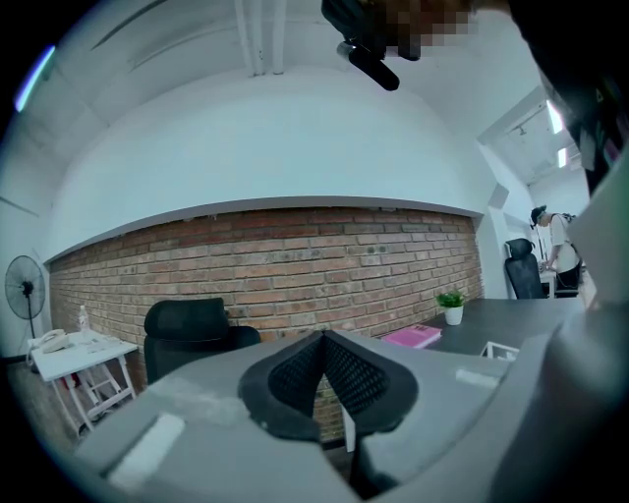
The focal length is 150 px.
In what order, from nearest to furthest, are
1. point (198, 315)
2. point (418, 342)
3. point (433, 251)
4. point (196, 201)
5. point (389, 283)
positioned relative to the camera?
point (198, 315) < point (418, 342) < point (196, 201) < point (389, 283) < point (433, 251)

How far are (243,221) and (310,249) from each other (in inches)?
13.38

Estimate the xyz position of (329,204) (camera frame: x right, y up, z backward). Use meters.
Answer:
(0.062, 0.223, -0.653)

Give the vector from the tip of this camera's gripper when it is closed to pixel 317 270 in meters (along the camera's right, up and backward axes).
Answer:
(0.000, -0.023, -0.549)

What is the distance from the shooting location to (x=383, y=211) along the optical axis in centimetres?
76.2

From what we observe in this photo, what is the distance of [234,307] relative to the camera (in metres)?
0.58

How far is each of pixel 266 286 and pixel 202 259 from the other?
1.086ft

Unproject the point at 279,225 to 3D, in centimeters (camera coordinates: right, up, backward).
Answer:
(-16.9, 13.0, -66.6)

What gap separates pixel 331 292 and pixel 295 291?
162 millimetres

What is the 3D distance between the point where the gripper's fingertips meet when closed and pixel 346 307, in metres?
0.59

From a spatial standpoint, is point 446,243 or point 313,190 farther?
point 446,243

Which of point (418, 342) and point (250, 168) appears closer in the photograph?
point (418, 342)

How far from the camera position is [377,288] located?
685 mm

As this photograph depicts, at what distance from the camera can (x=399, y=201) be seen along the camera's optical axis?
2.150 ft

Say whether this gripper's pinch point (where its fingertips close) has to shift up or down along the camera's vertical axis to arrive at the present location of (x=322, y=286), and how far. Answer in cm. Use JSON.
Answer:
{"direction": "down", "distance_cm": 9.3}

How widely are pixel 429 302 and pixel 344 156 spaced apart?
3.003 ft

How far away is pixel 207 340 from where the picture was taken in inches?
15.86

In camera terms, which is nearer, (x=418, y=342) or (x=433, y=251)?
(x=418, y=342)

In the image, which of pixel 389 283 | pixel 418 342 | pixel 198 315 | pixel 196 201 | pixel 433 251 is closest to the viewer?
pixel 198 315

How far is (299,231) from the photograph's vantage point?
26.58 inches

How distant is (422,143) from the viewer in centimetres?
73.8

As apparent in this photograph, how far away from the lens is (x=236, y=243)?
62.5 cm

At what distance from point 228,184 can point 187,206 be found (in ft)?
0.66

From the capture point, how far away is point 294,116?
0.62 metres

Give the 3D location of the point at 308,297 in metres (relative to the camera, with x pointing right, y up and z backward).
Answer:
(-0.035, -0.191, -0.633)

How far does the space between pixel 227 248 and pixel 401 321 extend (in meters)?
0.93

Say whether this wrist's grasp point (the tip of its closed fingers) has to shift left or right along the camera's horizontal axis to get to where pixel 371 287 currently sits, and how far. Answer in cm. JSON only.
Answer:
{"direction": "right", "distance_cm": 26.2}
